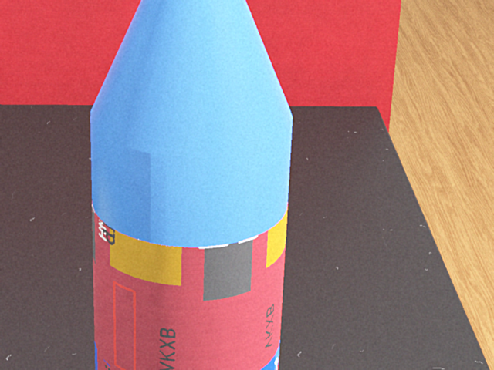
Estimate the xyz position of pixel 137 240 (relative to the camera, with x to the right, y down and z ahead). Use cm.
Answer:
(-4.0, 2.0, 45.6)

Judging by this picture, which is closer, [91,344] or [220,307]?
[220,307]

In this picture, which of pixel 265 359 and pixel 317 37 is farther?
pixel 317 37

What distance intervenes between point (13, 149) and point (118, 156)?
0.443 metres

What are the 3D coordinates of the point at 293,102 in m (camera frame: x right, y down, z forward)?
(0.036, -0.063, 0.962)

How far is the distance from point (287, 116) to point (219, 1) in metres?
0.053

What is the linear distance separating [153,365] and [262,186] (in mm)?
84

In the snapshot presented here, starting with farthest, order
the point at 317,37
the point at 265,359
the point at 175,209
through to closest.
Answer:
1. the point at 317,37
2. the point at 265,359
3. the point at 175,209

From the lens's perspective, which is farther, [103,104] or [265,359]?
[265,359]

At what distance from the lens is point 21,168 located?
84.7cm

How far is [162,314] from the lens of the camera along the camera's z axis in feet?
1.529

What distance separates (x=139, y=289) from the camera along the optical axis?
465 millimetres

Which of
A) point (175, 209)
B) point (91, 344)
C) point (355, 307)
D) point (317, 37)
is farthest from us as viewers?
point (317, 37)

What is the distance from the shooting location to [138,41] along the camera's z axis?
17.42 inches

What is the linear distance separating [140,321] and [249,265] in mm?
47

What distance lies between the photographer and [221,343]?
18.65 inches

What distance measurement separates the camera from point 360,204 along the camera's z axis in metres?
0.817

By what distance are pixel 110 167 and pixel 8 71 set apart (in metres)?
0.505

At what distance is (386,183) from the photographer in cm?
84.7

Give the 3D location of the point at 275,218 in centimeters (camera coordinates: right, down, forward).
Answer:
(1.1, 1.3, 46.8)

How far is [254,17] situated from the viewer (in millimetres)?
929

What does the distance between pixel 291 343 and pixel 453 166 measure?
5.903 ft

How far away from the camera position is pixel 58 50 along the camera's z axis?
0.929 metres
